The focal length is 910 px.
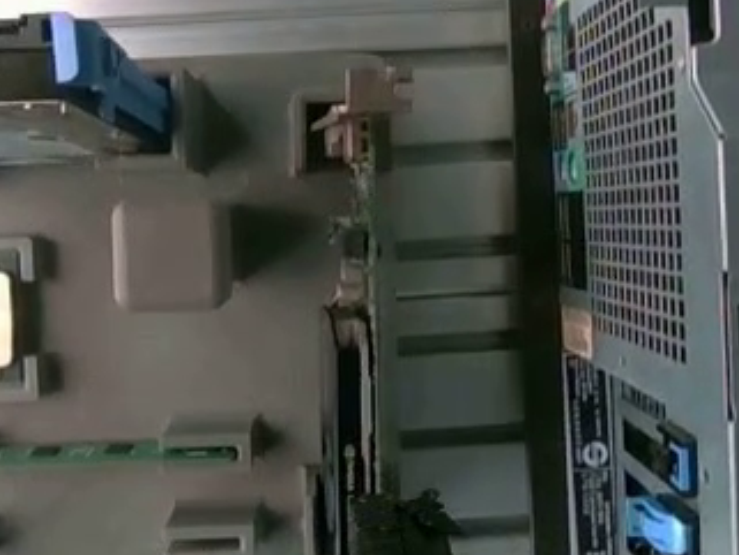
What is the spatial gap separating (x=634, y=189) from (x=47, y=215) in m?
0.229

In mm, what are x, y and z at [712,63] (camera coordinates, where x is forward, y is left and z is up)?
(224, -85, 53)

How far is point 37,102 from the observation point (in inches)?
8.52

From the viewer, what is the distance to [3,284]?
0.352m

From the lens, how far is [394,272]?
14.96 inches

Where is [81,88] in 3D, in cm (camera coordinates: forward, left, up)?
(22.5, 7.2, 4.8)

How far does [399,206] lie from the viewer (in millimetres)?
378

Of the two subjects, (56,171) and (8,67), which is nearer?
(8,67)

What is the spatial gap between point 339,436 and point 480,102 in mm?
157

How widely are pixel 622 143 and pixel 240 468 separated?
7.30 inches

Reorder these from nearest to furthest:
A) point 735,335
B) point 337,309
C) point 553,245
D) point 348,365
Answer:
1. point 735,335
2. point 348,365
3. point 337,309
4. point 553,245

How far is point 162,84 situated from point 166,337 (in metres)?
0.106

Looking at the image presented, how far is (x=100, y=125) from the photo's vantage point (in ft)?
0.847

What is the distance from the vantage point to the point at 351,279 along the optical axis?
304mm

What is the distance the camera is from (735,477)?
0.708 ft

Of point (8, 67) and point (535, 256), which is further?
point (535, 256)

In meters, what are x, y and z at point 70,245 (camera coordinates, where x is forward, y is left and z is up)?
(0.367, 0.122, 0.013)

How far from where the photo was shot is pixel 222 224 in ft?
0.766

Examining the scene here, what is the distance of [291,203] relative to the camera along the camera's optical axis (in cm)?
37.2

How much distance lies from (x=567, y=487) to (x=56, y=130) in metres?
0.241

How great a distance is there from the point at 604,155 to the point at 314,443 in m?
0.167

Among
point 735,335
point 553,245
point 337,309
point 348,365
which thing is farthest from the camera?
point 553,245

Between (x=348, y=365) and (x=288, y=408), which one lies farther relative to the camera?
(x=288, y=408)
